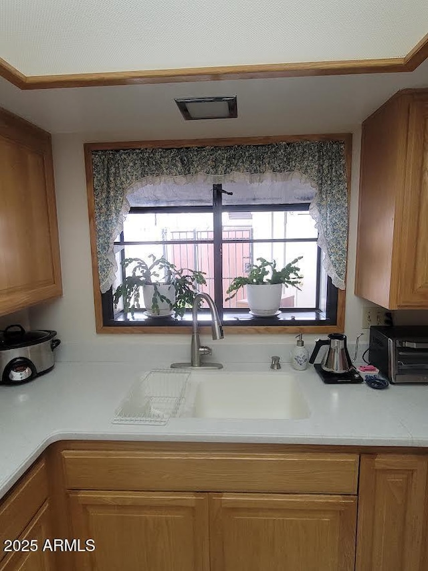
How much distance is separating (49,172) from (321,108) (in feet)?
4.37

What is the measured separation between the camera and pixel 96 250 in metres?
1.76

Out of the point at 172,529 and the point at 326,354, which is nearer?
the point at 172,529

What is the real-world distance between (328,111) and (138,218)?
3.65 feet

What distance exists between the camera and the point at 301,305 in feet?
6.49

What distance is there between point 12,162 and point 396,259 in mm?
1637

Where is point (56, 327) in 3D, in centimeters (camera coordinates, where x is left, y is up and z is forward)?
(89, -24, 185)

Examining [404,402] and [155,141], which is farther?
[155,141]

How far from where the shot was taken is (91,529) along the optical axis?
1.23m

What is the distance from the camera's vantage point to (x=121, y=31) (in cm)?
96

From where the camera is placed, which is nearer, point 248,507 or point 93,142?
point 248,507

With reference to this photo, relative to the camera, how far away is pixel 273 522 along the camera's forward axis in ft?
3.90

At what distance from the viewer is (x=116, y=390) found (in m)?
1.48

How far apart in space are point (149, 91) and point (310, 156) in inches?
33.5

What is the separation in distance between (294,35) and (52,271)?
1.47m

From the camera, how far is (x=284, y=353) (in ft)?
5.81

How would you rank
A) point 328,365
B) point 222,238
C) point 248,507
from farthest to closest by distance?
1. point 222,238
2. point 328,365
3. point 248,507

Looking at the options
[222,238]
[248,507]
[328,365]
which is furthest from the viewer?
[222,238]

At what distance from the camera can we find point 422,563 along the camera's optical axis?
117 cm

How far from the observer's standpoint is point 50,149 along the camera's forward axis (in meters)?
1.69

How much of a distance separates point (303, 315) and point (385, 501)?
3.07ft

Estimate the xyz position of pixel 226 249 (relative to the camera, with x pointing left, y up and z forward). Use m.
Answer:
(-0.07, 0.21, 1.88)

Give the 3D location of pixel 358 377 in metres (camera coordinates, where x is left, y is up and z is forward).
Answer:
(-0.67, -0.43, 1.51)
